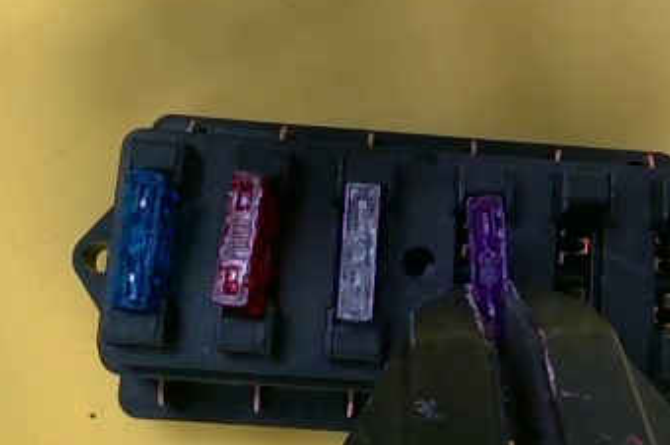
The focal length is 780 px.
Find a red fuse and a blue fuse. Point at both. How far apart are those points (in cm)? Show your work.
Red fuse: at (249, 254), depth ≈ 11.0 cm
Blue fuse: at (142, 258), depth ≈ 11.1 cm
Difference in the image plane ≈ 1.5 cm
Depth difference = 11.1 − 11.0 = 0.1 cm
Straight-line distance = √(difference in the image plane² + depth difference²) = √(1.5² + 0.1²) = 1.5 cm
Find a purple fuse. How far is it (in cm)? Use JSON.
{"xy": [485, 209], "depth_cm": 11.4}
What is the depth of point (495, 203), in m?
0.115
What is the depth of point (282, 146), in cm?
11.9
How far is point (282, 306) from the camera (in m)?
0.116
